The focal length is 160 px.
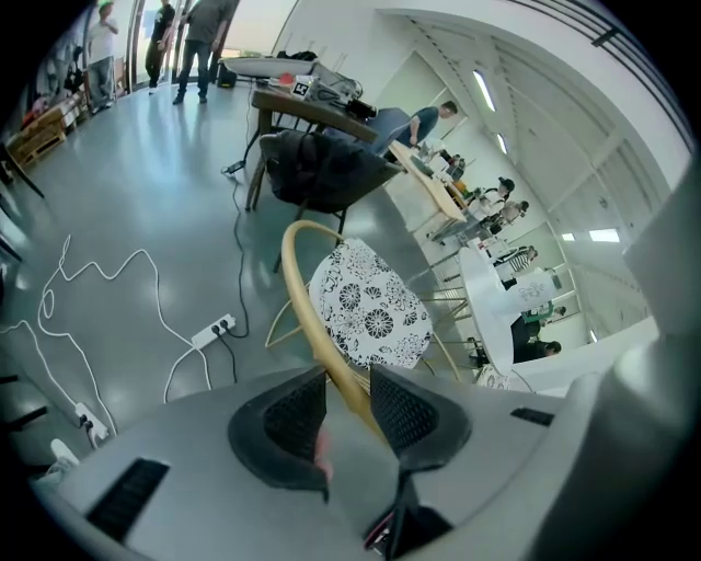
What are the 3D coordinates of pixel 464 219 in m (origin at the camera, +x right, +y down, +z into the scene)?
(1.435, -0.773, 1.747)

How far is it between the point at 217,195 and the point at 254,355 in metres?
1.00

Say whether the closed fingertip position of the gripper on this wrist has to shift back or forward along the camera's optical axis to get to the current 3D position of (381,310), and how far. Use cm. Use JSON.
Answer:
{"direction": "forward", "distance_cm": 37.2}

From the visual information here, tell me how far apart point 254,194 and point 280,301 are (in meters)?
0.65

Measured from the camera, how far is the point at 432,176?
68.77 inches

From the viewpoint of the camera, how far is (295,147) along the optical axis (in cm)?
32.5

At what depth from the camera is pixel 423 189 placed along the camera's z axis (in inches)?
60.48

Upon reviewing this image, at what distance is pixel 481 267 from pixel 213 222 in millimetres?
1323

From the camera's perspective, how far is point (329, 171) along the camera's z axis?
369 mm

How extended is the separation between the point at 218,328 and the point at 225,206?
731 millimetres

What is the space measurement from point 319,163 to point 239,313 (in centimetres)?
69.2

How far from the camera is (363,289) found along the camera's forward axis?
46.7 centimetres

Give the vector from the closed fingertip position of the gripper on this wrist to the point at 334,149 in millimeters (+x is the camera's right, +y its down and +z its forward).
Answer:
(-45, -373, 225)

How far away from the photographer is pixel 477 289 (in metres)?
0.44

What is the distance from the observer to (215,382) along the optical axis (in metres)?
0.52

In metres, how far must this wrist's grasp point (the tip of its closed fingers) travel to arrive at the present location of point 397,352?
0.37

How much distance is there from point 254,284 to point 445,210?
1.75 meters

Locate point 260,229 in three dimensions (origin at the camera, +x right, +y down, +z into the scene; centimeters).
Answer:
(-52.6, -30.5, 87.3)

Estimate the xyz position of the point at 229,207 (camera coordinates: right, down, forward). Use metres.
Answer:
(-0.739, -0.454, 0.830)

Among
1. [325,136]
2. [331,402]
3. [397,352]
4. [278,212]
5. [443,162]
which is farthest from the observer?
[443,162]

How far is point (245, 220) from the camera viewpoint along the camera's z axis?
2.791 feet

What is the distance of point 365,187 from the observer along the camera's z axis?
0.50 m

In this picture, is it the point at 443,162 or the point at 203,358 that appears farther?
the point at 443,162

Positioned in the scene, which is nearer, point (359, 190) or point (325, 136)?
point (325, 136)

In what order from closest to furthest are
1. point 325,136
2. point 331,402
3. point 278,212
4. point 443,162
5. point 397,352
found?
1. point 325,136
2. point 397,352
3. point 331,402
4. point 278,212
5. point 443,162

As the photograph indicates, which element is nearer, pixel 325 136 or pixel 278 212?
pixel 325 136

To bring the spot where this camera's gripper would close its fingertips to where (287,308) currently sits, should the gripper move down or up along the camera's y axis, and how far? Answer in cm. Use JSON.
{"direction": "down", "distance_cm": 8.2}
